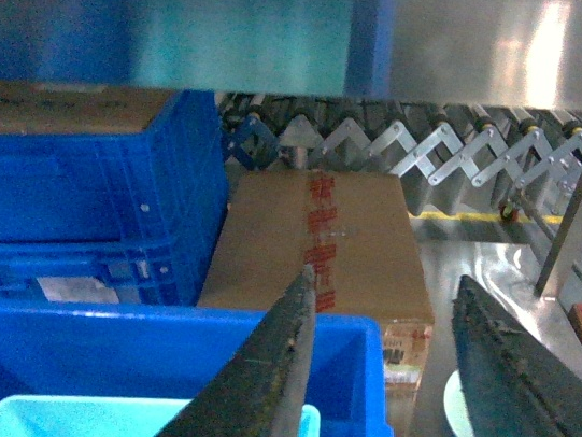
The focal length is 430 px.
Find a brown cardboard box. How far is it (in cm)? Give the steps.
Pixel: (339, 222)
Endpoints: (226, 222), (426, 290)
Size in pixels = sqrt((426 - 226)^2 + (290 - 222)^2) = 211 px
Actual size: about 40.6 cm
Distance from the camera = focal length * actual size / size in pixels = 430 * 40.6 / 211 = 82.7 cm
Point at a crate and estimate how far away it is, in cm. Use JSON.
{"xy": [20, 416], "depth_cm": 44.7}
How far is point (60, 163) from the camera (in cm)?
51.9
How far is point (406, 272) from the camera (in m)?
0.76
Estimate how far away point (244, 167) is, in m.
1.10
